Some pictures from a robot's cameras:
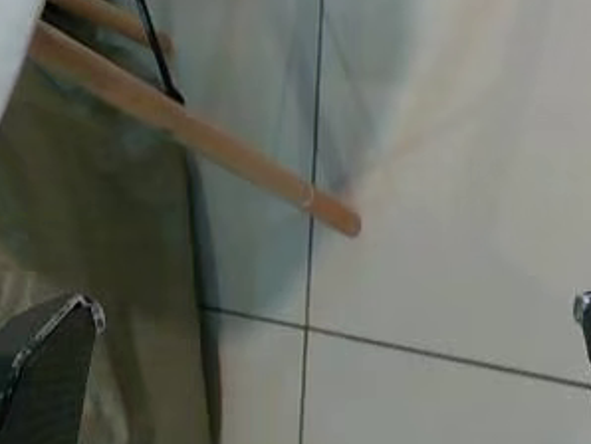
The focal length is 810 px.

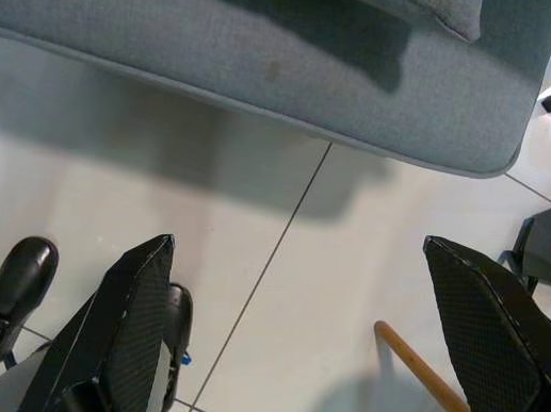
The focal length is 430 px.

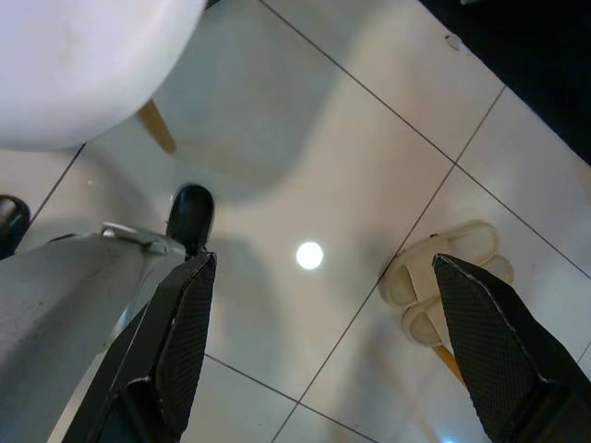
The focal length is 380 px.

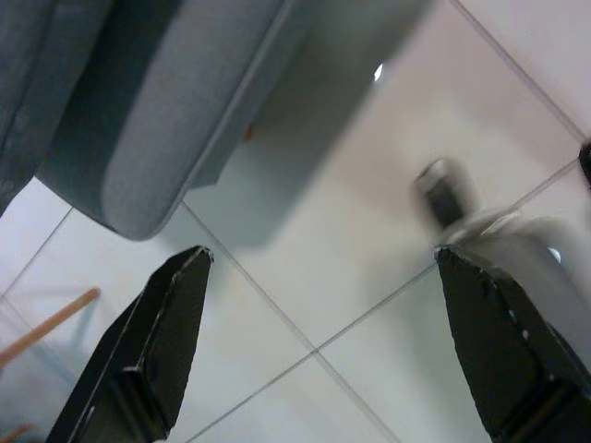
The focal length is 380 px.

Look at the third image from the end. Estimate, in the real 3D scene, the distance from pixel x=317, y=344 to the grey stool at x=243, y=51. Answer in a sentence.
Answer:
I'd say 530 millimeters.
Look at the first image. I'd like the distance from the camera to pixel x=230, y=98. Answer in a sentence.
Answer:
Pixel x=230, y=98 sits about 858 millimeters away.
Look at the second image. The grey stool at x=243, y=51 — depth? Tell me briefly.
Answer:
295 millimeters, roughly.
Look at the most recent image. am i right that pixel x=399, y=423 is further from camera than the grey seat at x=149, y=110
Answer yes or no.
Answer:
yes
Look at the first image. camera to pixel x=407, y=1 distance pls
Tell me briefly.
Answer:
About 700 millimeters.
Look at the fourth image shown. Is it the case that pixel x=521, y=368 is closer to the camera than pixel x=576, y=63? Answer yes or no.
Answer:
yes
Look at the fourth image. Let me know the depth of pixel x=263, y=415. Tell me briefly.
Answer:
Approximately 793 millimeters.
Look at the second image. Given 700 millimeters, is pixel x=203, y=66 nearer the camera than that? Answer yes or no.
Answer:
yes
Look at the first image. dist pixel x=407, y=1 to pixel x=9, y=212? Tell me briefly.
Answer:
Around 388 millimeters, point to point.
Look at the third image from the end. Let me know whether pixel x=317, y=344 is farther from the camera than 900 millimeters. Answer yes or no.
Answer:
no
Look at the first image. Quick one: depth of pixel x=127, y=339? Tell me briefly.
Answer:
About 772 millimeters.
